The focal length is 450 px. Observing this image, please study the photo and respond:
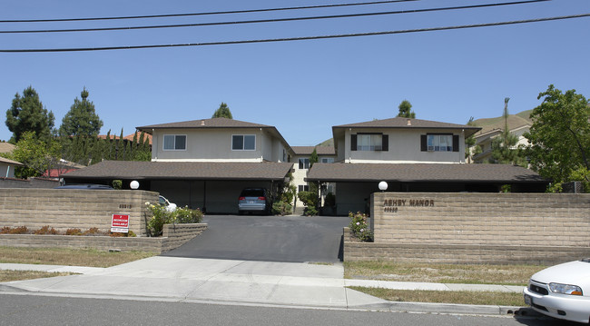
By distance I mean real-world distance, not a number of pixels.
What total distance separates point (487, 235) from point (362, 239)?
389 centimetres

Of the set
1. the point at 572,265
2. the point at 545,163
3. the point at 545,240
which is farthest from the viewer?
the point at 545,163

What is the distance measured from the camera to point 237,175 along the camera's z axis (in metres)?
29.1

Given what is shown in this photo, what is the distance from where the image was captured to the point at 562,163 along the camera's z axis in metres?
23.8

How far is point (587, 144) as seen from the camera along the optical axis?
23078 mm

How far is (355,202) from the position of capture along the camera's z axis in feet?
102

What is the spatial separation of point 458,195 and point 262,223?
35.7 feet

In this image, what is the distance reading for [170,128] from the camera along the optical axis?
33.3 metres

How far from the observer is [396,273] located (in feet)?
40.4

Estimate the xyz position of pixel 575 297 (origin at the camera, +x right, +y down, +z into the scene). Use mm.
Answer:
(4426, 2123, 7164)

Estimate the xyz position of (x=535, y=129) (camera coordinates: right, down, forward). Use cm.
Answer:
(1328, -185, 2498)

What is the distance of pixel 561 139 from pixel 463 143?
9.05 metres

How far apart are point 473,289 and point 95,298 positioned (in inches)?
322

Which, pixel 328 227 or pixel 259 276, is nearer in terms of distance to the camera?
pixel 259 276

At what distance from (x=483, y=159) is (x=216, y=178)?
36.4m

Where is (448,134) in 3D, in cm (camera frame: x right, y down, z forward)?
(1090, -199, 3212)

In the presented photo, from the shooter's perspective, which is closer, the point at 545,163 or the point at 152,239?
the point at 152,239

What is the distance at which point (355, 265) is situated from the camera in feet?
44.5

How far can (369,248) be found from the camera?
46.2 ft

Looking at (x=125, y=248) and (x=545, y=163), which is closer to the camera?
(x=125, y=248)

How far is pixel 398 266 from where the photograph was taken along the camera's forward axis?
13.3 meters

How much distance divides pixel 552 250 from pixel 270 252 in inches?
350

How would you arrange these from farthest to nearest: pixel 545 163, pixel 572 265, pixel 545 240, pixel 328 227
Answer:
pixel 545 163
pixel 328 227
pixel 545 240
pixel 572 265
